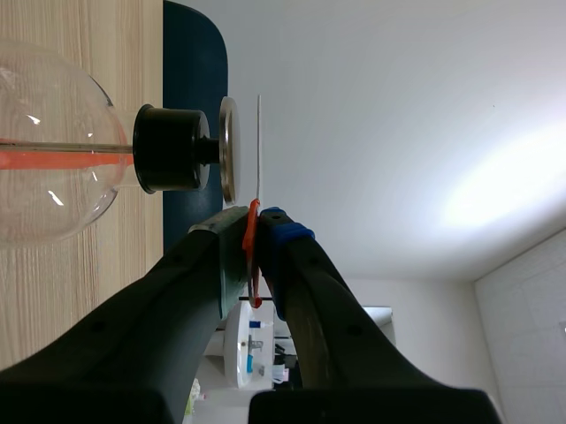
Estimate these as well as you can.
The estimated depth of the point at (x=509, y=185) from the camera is 5 feet.
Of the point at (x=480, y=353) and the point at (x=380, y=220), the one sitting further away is the point at (x=480, y=353).
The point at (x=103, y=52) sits 1 foot from the camera.
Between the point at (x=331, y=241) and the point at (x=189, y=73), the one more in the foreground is the point at (x=189, y=73).
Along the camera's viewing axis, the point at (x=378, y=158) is 4 feet out.
